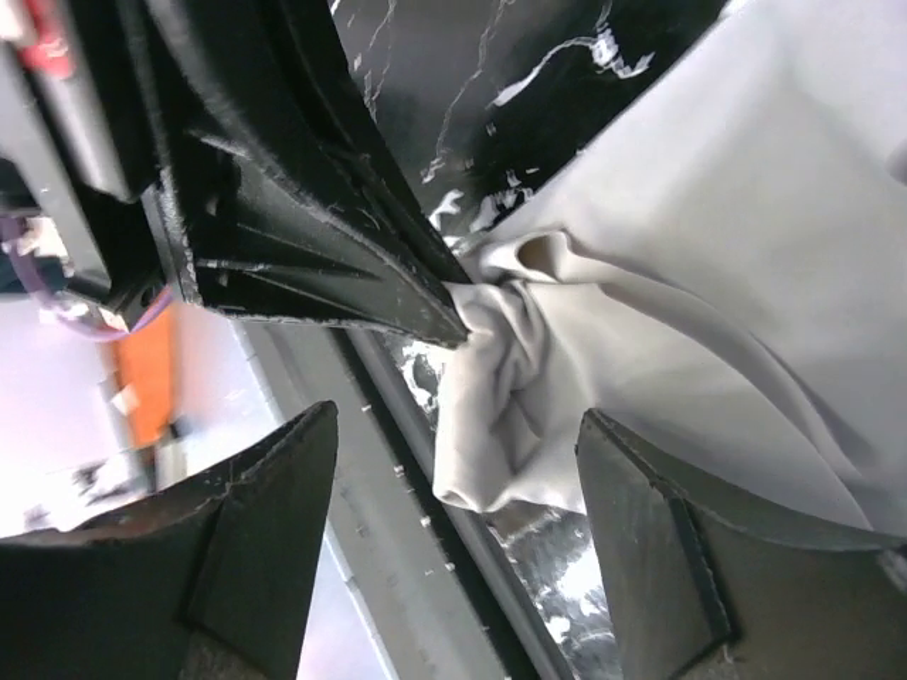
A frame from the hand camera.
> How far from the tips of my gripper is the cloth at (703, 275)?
About 0.071 metres.
